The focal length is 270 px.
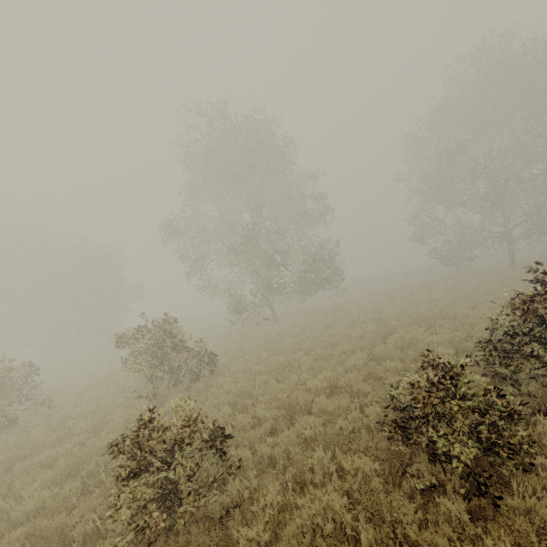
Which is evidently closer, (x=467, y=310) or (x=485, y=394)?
(x=485, y=394)

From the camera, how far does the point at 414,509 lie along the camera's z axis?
12.7ft

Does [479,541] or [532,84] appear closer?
[479,541]

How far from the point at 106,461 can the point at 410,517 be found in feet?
22.5

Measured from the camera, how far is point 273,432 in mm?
7266

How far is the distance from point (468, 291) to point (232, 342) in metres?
16.1

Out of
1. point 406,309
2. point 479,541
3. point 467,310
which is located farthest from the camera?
point 406,309

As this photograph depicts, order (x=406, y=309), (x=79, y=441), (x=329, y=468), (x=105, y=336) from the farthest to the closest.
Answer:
(x=105, y=336) → (x=406, y=309) → (x=79, y=441) → (x=329, y=468)

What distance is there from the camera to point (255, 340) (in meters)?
16.5

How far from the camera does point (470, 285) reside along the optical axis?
19.4 meters

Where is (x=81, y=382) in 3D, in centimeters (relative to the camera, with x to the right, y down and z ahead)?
(-1083, 615, 1544)

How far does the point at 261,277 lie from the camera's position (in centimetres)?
1933

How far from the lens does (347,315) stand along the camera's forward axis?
19.2m

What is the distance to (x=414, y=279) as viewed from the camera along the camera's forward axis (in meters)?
31.0

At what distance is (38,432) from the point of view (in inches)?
365

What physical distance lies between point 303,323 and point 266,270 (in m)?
5.43

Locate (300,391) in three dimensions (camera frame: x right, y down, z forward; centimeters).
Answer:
(85, 371, 864)

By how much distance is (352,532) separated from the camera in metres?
3.82

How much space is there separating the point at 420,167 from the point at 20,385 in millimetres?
33601

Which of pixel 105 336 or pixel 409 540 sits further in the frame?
pixel 105 336

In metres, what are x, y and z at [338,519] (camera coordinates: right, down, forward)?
(0.94, 3.60, 4.00)

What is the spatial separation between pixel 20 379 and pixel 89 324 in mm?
17459
